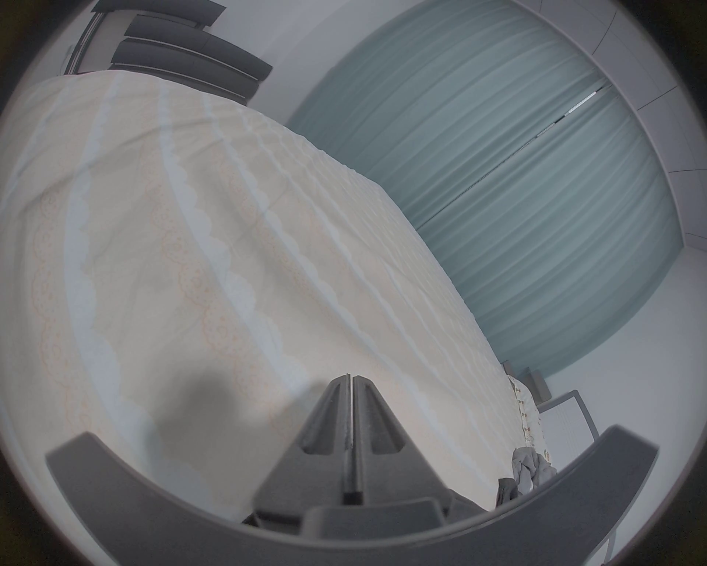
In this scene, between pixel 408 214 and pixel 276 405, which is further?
pixel 408 214

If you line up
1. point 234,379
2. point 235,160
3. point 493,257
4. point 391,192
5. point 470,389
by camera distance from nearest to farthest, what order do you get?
point 234,379 → point 235,160 → point 470,389 → point 493,257 → point 391,192

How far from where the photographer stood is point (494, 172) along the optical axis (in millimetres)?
965

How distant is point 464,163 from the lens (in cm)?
103.8

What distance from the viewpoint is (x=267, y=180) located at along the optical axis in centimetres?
19.9

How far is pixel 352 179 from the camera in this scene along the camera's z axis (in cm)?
57.0

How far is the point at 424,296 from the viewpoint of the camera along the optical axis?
0.38 meters

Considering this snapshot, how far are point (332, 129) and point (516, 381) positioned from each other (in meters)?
2.41

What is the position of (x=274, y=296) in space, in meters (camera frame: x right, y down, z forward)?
(-0.053, 0.009, 0.123)

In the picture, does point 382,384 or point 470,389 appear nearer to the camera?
point 382,384

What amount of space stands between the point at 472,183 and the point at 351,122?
3.517 feet

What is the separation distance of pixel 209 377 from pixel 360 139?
5.641 ft

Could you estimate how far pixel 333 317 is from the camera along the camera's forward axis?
154 millimetres

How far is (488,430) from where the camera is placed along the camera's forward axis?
27.1cm

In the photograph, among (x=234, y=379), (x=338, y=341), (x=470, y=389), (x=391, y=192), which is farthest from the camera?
(x=391, y=192)

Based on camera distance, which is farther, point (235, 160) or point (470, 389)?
point (470, 389)

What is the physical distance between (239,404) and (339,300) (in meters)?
0.12

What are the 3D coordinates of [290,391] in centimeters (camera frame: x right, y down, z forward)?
(-3.5, 6.0, 9.4)

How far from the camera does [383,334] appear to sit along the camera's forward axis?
0.635 ft

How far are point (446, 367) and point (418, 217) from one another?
1206 millimetres

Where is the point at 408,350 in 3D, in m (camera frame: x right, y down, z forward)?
(0.064, 0.078, 0.212)

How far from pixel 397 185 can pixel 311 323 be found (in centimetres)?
140.7

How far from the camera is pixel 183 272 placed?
0.08 m
